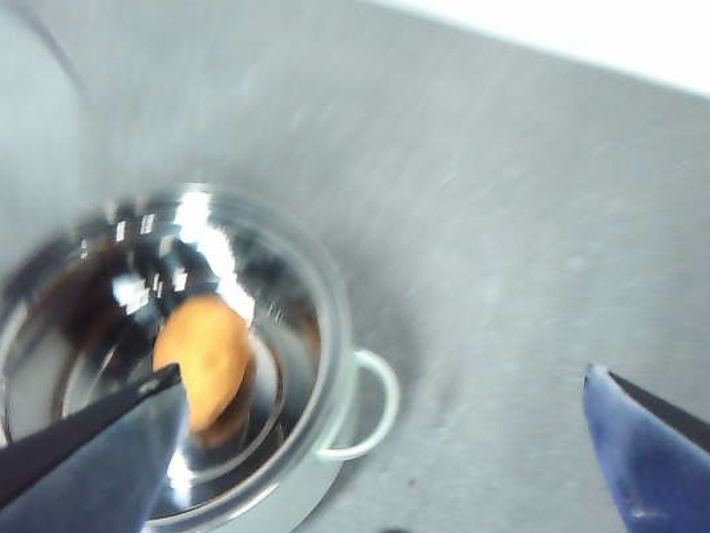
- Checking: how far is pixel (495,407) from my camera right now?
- The estimated depth of pixel (495,407) from the camera is 0.498 metres.
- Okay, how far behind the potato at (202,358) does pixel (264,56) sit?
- The camera's distance to pixel (264,56) is greater than its distance to the potato at (202,358) by 0.311 metres.
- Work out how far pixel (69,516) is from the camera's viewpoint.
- The photo places pixel (69,516) at a depth of 0.089 metres.
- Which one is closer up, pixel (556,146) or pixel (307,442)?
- Of pixel (556,146) and pixel (307,442), the shallower in depth is pixel (307,442).
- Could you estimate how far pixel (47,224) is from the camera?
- Pixel (47,224) lies at roughly 0.607 metres from the camera.
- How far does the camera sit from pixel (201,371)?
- The depth of pixel (201,371) is 0.406 metres.
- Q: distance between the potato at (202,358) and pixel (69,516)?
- The 3D distance between the potato at (202,358) and pixel (69,516) comes to 0.327 metres.
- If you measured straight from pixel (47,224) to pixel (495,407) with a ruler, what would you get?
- Measured point to point, pixel (47,224) and pixel (495,407) are 0.462 metres apart.
